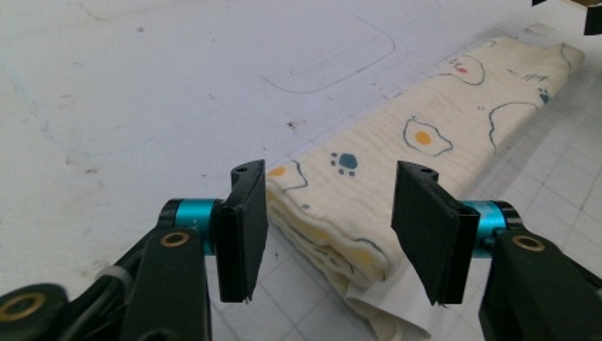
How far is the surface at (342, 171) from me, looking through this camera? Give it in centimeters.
15.5 centimetres

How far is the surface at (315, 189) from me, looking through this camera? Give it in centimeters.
14.3 centimetres

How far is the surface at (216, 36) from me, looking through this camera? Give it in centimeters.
25.8 centimetres

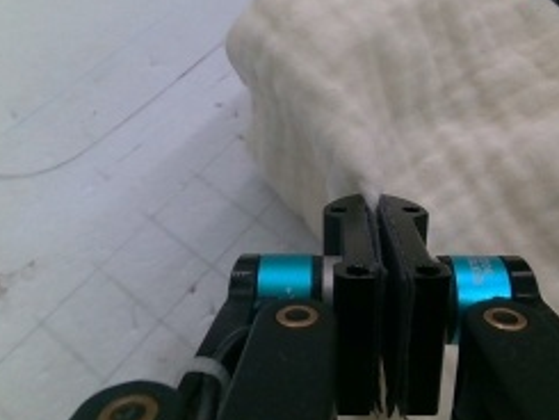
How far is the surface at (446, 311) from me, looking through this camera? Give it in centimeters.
7.5 centimetres

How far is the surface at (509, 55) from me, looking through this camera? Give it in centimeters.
14.5 centimetres

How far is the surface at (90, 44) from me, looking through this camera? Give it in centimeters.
18.5 centimetres

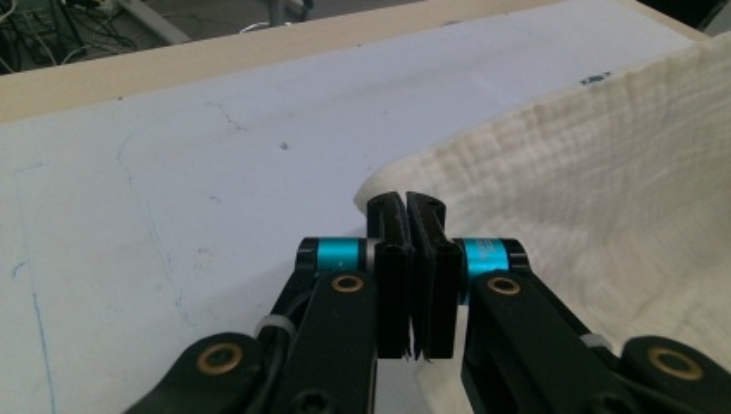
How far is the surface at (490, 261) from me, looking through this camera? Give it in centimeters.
8.1 centimetres

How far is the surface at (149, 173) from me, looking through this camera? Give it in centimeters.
22.1 centimetres

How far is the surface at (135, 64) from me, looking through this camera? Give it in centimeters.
29.6 centimetres

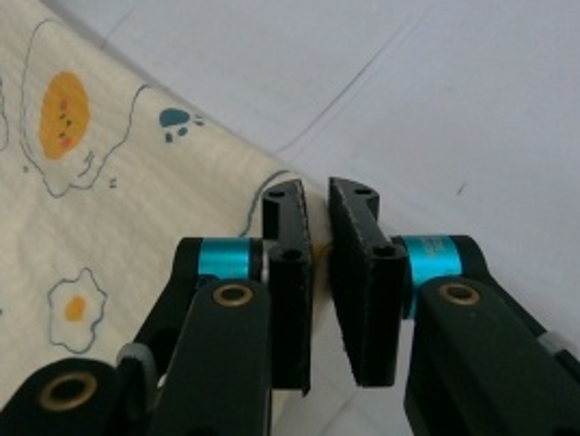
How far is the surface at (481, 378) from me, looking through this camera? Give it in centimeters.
5.6 centimetres

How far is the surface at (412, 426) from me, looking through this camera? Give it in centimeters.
7.6 centimetres

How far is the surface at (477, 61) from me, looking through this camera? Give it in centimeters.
17.0 centimetres

